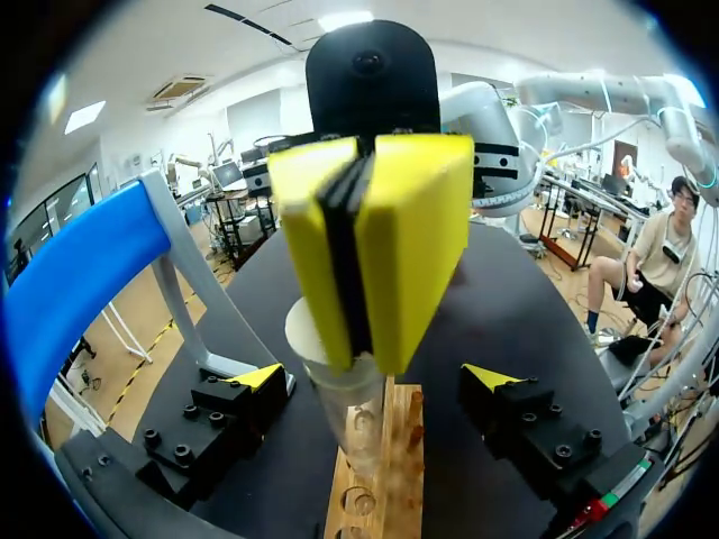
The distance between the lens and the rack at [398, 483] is 15.3 cm.
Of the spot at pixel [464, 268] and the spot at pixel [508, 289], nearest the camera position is the spot at pixel [508, 289].
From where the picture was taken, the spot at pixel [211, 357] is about 27.8 cm away.
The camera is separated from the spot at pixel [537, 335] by 29.6 cm.
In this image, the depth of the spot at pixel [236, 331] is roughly 20.1 cm.
